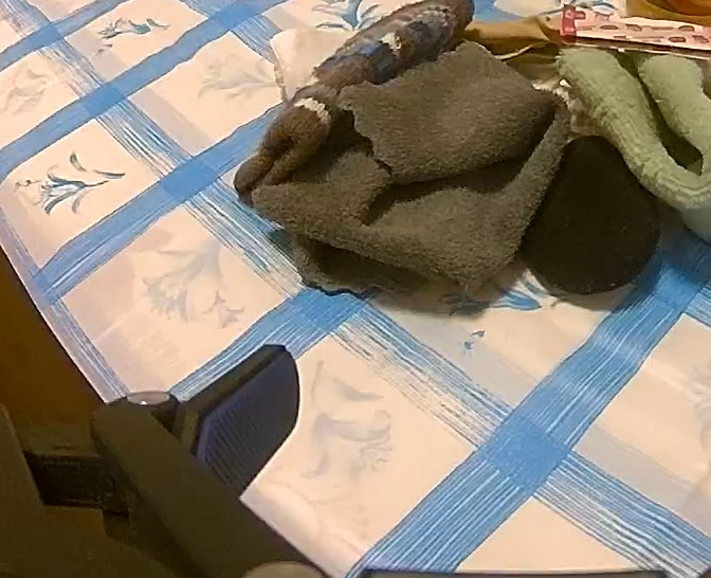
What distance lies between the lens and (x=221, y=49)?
0.511 m

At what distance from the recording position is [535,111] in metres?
0.356

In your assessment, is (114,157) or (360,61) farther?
(114,157)

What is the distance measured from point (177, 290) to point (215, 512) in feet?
1.050

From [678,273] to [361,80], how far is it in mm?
176

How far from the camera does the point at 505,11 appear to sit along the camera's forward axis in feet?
1.633

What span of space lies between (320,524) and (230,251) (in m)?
0.154

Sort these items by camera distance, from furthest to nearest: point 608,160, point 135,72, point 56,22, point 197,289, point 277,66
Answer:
point 56,22
point 135,72
point 277,66
point 197,289
point 608,160

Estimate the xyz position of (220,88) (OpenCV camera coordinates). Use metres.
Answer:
(-0.088, -0.123, 0.486)

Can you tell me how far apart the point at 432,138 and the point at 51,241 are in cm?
22.3

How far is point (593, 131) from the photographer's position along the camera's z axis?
36.2 centimetres

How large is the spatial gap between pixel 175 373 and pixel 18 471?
0.921 feet

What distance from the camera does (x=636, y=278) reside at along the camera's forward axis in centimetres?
35.1

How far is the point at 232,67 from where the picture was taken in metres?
0.497

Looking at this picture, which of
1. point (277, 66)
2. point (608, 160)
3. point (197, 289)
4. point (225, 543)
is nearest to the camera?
point (225, 543)

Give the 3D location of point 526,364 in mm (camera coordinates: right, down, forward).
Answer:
(72, 33, 332)

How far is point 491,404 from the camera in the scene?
0.323 meters

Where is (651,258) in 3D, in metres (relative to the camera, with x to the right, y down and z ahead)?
(0.129, -0.012, 0.331)

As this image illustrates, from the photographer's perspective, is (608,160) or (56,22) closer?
(608,160)

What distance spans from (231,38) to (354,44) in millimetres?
171

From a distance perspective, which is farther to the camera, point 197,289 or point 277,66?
point 277,66

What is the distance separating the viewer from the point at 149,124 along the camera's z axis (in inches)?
18.63

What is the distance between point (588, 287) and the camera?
0.339 meters
